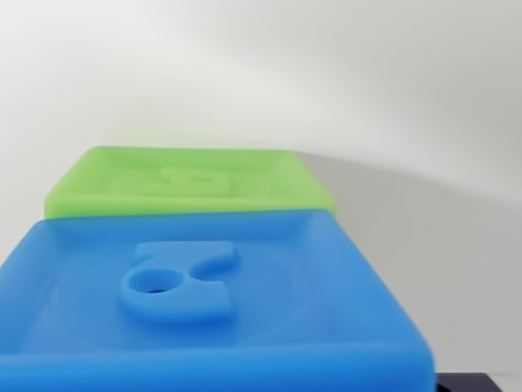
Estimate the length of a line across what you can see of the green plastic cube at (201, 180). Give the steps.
Actual span: about 5.4 cm
Edges: (57, 183), (314, 178)
Span in pixels = sqrt((314 - 57)^2 + (183 - 178)^2) = 257 px
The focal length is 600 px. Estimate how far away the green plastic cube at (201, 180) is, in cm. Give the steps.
Distance from the camera = focal length * actual span / span in pixels = 600 * 5.4 / 257 = 12.6 cm
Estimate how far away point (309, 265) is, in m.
0.091
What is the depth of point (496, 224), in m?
0.164
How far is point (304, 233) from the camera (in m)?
0.103
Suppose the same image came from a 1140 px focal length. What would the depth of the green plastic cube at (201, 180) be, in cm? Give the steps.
Distance from the camera = focal length * actual span / span in pixels = 1140 * 5.4 / 257 = 24.0 cm
